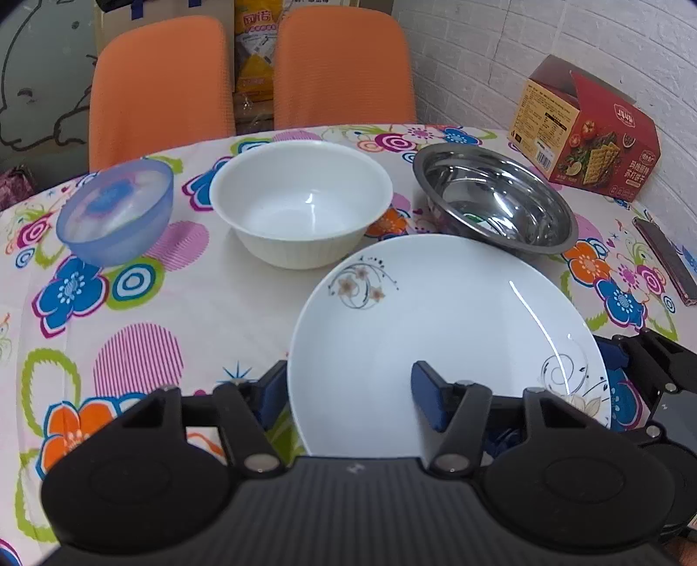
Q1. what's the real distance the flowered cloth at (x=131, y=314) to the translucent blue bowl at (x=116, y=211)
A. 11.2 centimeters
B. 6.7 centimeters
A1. A.

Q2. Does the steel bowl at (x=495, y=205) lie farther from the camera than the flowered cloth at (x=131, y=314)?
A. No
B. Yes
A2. B.

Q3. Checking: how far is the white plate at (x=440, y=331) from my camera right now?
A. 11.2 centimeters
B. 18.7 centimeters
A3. B.

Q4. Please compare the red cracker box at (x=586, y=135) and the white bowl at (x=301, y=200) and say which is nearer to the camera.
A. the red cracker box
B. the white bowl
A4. B.

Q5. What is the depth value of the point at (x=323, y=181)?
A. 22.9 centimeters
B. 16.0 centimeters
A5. A.

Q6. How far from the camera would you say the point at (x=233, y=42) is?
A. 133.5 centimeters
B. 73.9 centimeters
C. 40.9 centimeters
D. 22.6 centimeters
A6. B.

